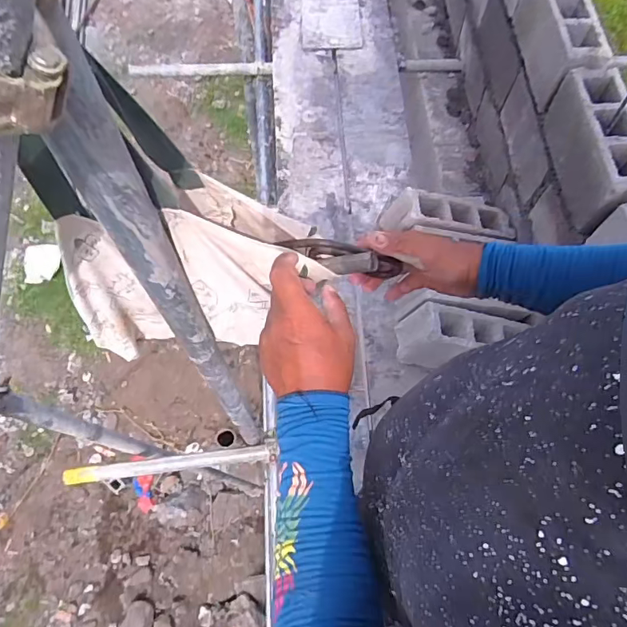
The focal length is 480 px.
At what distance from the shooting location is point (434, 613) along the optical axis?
8.10 inches

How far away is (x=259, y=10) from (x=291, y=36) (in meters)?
0.196

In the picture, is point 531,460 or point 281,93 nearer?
point 531,460

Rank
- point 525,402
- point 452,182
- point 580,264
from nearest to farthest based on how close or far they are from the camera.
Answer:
point 525,402, point 580,264, point 452,182

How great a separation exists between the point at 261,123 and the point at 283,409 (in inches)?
74.57

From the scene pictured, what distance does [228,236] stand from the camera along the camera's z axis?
49.4cm

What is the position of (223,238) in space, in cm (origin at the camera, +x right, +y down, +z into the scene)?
(-9.1, -7.5, 49.5)

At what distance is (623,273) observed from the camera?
0.480 metres

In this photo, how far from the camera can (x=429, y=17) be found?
240.9 cm

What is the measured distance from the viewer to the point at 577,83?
1317 mm

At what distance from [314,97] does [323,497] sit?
192.7 centimetres

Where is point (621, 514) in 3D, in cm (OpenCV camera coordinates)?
(11.4, 7.5, 17.4)

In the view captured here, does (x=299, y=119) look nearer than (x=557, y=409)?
No

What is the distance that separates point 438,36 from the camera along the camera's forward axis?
2.346 metres

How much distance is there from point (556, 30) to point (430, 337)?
99.1cm

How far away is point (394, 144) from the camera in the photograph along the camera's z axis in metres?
1.942

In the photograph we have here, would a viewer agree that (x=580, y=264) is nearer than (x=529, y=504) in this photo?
No

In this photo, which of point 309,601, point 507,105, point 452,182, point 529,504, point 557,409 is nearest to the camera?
point 529,504

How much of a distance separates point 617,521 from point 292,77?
216.8 centimetres

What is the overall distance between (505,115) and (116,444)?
5.405 ft

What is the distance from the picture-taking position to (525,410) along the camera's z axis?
25.9 centimetres

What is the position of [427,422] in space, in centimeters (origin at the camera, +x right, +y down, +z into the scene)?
(8.6, 8.3, 36.1)

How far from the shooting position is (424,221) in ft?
4.953
